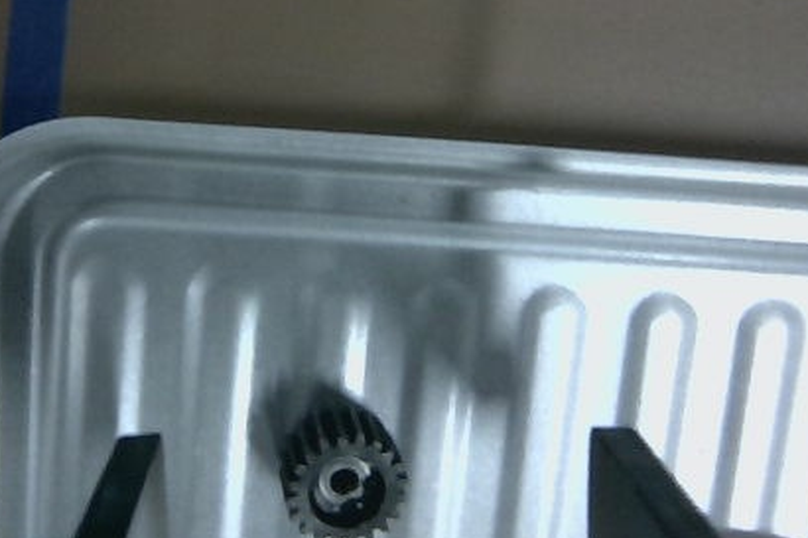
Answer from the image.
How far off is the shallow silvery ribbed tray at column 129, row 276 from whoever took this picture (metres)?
0.162 m
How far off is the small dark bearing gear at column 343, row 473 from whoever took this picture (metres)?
0.158 m
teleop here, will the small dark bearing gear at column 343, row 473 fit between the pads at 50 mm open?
Yes
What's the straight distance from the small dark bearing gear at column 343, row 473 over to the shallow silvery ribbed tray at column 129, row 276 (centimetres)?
5.1 cm
